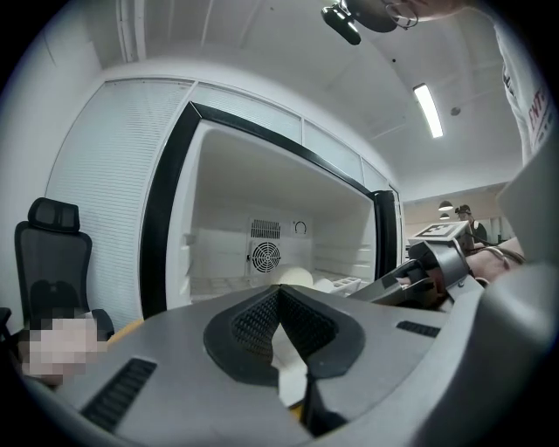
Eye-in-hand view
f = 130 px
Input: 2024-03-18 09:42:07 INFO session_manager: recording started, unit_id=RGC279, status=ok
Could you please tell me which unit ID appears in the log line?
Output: The unit ID in the log line is RGC279.
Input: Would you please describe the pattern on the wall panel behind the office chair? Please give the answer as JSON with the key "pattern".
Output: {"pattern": "thin horizontal lines, like closed blinds"}
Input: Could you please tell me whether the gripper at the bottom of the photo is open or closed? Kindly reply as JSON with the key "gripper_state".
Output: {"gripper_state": "open"}
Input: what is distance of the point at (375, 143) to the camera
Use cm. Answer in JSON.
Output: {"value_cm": 209.4}
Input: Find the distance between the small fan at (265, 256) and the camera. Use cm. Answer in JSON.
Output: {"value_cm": 32.0}
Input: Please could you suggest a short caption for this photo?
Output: Wide-angle view into a white compartment
